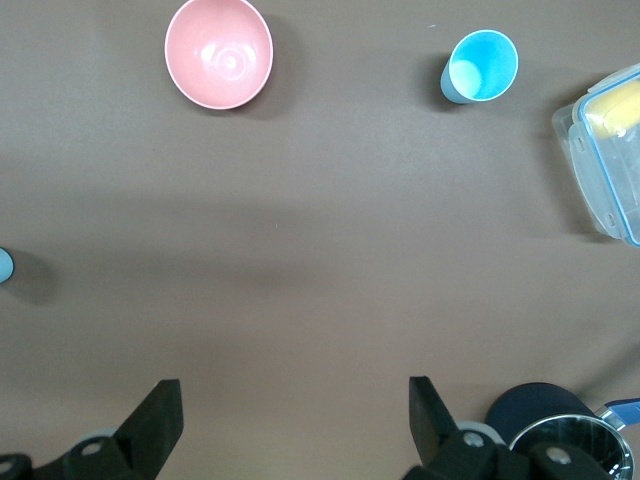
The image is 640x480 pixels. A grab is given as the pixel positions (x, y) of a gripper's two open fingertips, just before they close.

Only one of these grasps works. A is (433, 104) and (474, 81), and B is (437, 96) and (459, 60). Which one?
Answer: A

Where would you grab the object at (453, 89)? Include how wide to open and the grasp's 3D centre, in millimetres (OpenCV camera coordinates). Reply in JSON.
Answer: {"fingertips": [[441, 95], [460, 81]], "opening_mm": 27, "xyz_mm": [157, -186, 468]}

